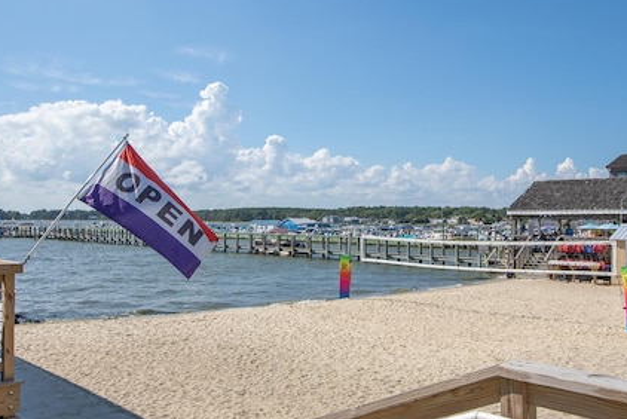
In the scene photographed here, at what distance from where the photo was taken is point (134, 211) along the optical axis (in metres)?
7.54

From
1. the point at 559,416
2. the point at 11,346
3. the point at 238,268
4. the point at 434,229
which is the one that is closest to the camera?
the point at 11,346

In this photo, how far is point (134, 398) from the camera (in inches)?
343

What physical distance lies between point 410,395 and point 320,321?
13603mm

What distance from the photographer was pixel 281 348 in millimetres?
12243

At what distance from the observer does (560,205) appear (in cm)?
3171

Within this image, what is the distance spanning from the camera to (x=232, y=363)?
11.0m

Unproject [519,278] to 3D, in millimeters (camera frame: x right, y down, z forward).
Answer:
(9132, 3065, 28039)

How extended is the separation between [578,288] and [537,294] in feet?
7.61

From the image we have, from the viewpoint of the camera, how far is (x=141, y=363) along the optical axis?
10.9 m

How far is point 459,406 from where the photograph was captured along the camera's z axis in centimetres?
203

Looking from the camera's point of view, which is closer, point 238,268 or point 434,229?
point 238,268

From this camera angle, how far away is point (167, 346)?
1234 cm

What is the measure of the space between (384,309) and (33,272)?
2986cm

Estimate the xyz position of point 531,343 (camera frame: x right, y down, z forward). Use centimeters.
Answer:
(416, 257, 1210)

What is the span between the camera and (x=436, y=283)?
31.7 metres

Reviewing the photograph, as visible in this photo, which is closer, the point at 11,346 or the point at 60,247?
the point at 11,346

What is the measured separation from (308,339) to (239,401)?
4601 mm

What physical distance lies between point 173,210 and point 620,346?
8.46m

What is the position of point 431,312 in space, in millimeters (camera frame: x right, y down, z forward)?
(3160, 2756, 16994)

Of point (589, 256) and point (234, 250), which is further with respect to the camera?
point (234, 250)

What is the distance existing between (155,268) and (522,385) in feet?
141

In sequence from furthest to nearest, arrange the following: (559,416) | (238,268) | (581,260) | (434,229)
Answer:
1. (434,229)
2. (238,268)
3. (581,260)
4. (559,416)
